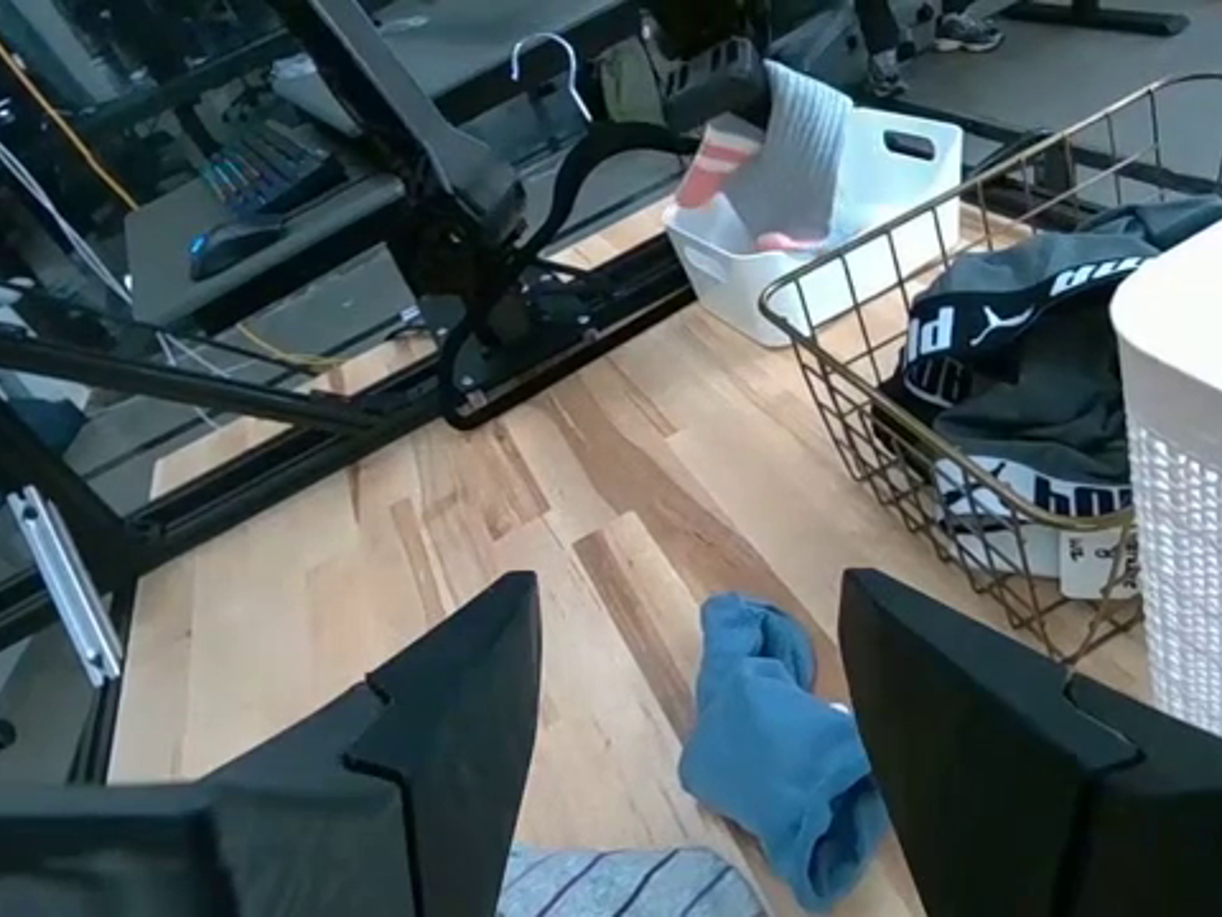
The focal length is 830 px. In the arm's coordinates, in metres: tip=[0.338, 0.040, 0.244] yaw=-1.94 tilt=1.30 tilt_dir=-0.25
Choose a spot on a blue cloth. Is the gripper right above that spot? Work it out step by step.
Blue cloth: at (775, 762)
Going straight down, the gripper lands: below the picture
Gap right in the picture ≈ -0.036 m
Gap up in the picture ≈ 0.106 m
Picture right, in the arm's axes = (cos(yaw), sin(yaw)) = (cos(-1.94), sin(-1.94)) = (-0.361, -0.933)
Picture up, in the arm's axes = (-sin(yaw), cos(yaw)) = (0.933, -0.361)
Move = gap right · picture right + gap up · picture up = -0.036 · (-0.361, -0.933) + 0.106 · (0.933, -0.361) = (0.112, -0.005) m
New position = tip + move = (0.338, 0.040) + (0.112, -0.005) = (0.450, 0.035) m
Distance to move = √(0.112² + (-0.005)²) = 0.112 m
Lined up (within 0.02 m)? 0.112 ≥ 0.02, so no
